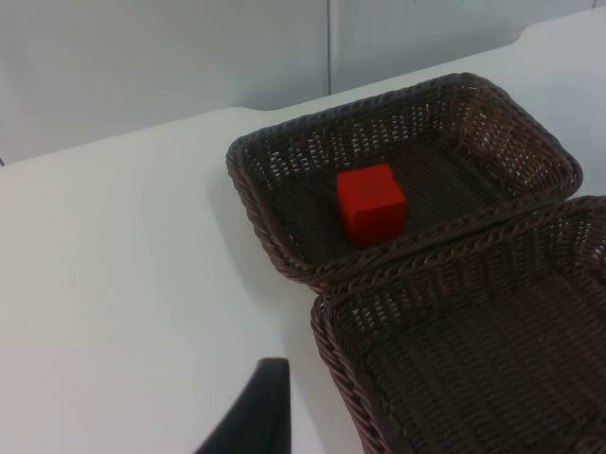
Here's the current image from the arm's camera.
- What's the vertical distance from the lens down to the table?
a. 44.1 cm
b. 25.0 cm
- a. 44.1 cm
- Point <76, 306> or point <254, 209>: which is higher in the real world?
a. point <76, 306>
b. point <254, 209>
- b. point <254, 209>
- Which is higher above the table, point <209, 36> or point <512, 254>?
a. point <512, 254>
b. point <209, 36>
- b. point <209, 36>
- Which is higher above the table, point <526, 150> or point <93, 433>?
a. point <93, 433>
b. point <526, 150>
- b. point <526, 150>
